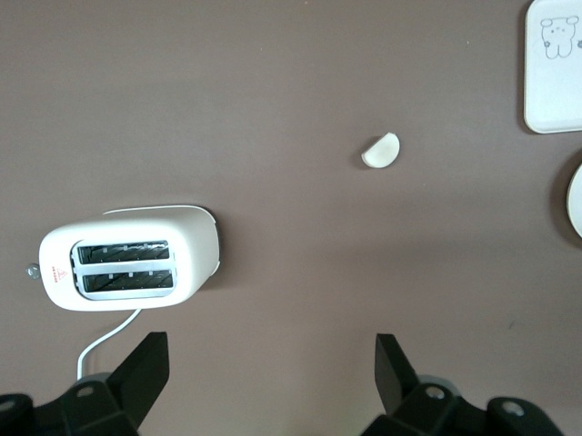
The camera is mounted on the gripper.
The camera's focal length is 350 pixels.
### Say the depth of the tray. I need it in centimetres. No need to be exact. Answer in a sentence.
The distance between the lens and the tray is 58 cm.

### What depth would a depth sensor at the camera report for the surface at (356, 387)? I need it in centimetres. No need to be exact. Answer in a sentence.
The camera sees the surface at (356, 387) at a depth of 68 cm.

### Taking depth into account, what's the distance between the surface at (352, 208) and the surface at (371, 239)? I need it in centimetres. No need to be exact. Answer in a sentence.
As the crow flies, the surface at (352, 208) to the surface at (371, 239) is 7 cm.

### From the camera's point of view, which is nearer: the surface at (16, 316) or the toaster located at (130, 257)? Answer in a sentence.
Looking at the surface at (16, 316) and the toaster located at (130, 257), the camera sits closer to the toaster located at (130, 257).

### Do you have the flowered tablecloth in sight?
no

